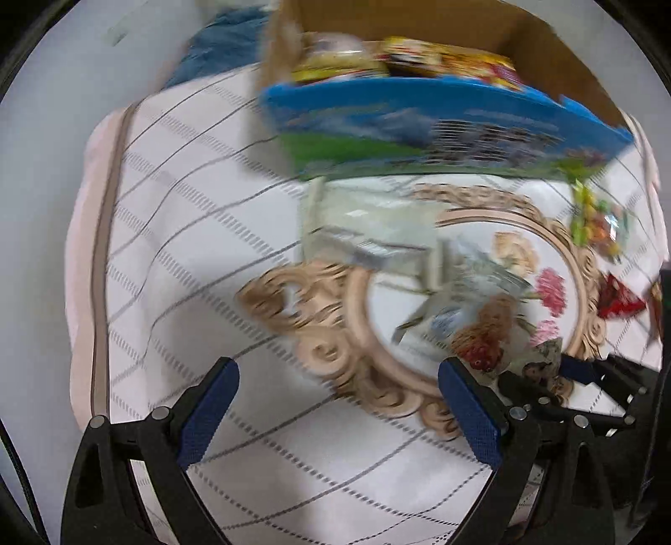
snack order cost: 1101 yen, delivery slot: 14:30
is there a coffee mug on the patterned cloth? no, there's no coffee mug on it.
When you look at this photo, can you tell me which of the two, the white checked tablecloth at x=189, y=252 or point x=505, y=110, is positioned farther away from the camera that took it? the white checked tablecloth at x=189, y=252
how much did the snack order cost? the snack order cost 1101 yen.
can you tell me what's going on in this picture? black gripper jaws with blue pads are over a white cloth with a line pattern and an ornate frame design, with clear and colourful packets lying on it and an open cardboard box at the back.
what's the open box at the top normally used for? holding or storing small items
